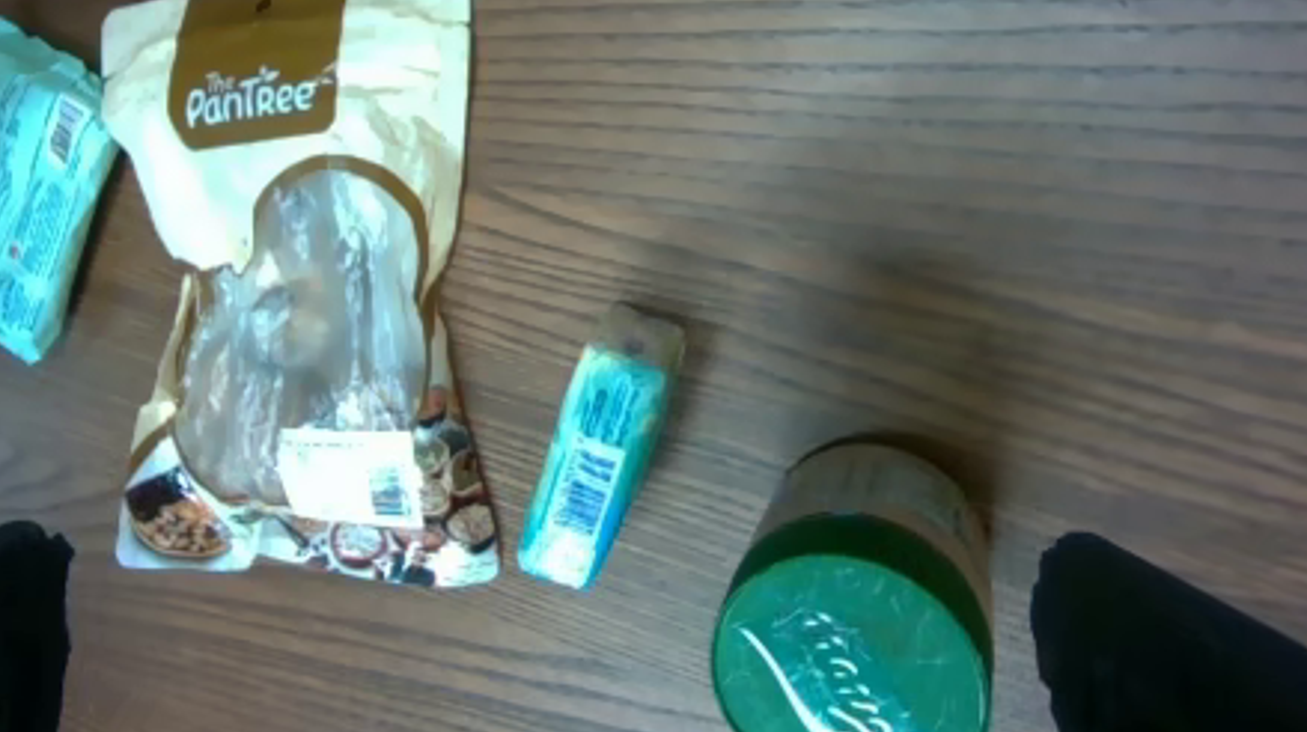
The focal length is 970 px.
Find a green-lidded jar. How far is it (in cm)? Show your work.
Location: (852, 659)
Edge pixels: (727, 601), (989, 601)
Apparent size = 989 - 727 = 262 px
Actual size ≈ 6.2 cm
Distance = focal length * actual size / apparent size = 970 * 6.2 / 262 = 23.0 cm
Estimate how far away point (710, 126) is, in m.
0.307
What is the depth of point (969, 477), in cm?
29.0
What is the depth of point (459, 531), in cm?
34.3
